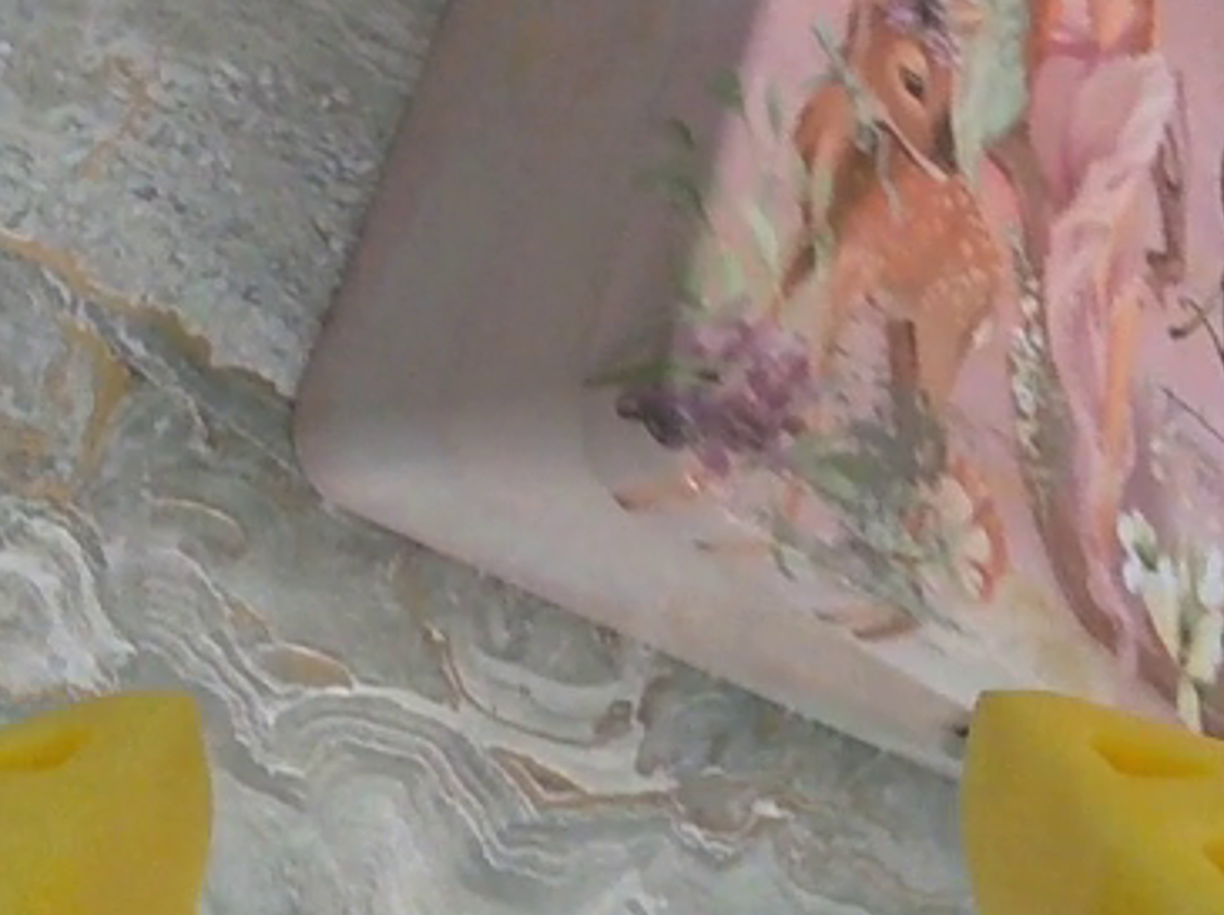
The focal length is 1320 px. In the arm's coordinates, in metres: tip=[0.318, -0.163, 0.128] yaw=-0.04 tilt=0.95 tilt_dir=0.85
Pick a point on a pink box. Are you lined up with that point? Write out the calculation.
Pink box: pixel (903, 286)
Spot straight below the gripper: (29, 679)
Error right in the image ~ 0.077 m
Error up in the image ~ 0.050 m
Image right, in the arm's axes = (cos(yaw), sin(yaw)) = (cos(-0.04), sin(-0.04)) = (0.999, -0.040)
Image up, in the arm's axes = (-sin(yaw), cos(yaw)) = (0.040, 0.999)
Move = error right * image right + error up * image up = 0.077 * (0.999, -0.040) + 0.050 * (0.040, 0.999) = (0.079, 0.047) m
New position = tip + move = (0.318, -0.163) + (0.079, 0.047) = (0.397, -0.116) m
Length of the move = sqrt(0.079**2 + 0.047**2) = 0.092 m
Lined up (within 0.02 m)? 0.092 >= 0.02, so no
